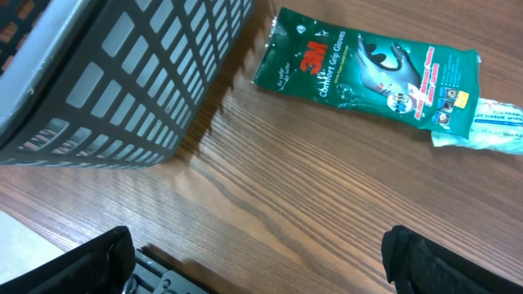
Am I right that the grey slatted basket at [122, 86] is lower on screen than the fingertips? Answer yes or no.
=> No.
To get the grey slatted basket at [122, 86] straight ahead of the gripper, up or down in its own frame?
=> Up.
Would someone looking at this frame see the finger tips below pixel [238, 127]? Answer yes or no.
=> Yes.
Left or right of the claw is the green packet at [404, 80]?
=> Right.
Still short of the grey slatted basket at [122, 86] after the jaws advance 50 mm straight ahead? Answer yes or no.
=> Yes.
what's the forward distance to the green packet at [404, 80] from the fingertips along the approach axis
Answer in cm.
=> Around 30.0 cm.
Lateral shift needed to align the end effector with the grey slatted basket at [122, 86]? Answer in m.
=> Left by 0.098 m.
